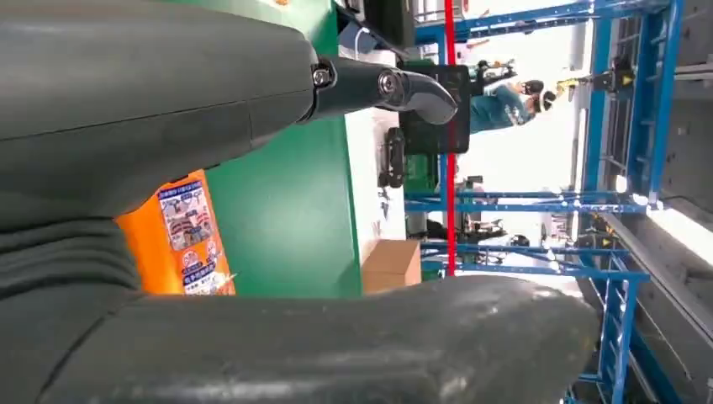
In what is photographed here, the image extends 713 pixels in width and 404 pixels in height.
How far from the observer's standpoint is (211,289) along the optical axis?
0.32 m

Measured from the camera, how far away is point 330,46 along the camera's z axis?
706 mm

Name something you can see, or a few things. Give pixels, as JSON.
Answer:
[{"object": "orange bottle", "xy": [181, 240]}]
